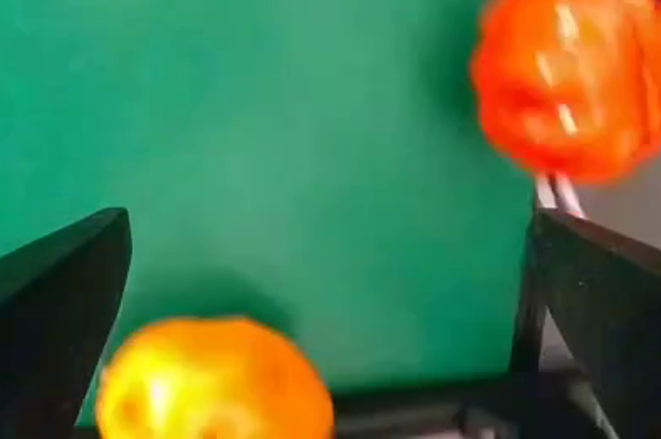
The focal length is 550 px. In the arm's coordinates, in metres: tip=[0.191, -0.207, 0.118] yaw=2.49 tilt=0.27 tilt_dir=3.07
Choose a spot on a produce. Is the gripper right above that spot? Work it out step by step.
Produce: pixel (572, 66)
Spot straight below the gripper: (245, 129)
Error right in the image ≈ 0.106 m
Error up in the image ≈ 0.029 m
Image right, in the arm's axes = (cos(yaw), sin(yaw)) = (cos(2.49), sin(2.49)) = (-0.795, 0.606)
Image up, in the arm's axes = (-sin(yaw), cos(yaw)) = (-0.606, -0.795)
Move = error right × image right + error up × image up = 0.106 × (-0.795, 0.606) + 0.029 × (-0.606, -0.795) = (-0.102, 0.041) m
New position = tip + move = (0.191, -0.207) + (-0.102, 0.041) = (0.089, -0.166) m
Length of the move = √((-0.102)² + 0.041²) = 0.110 m
Lined up (within 0.02 m)? 0.110 ≥ 0.02, so no
